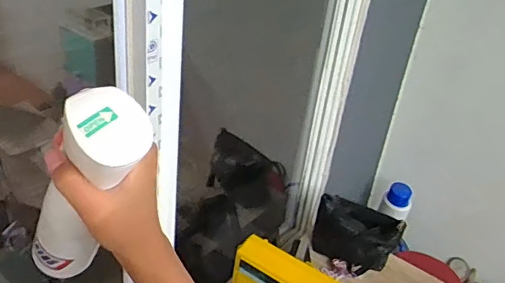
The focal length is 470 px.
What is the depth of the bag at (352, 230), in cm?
138.8
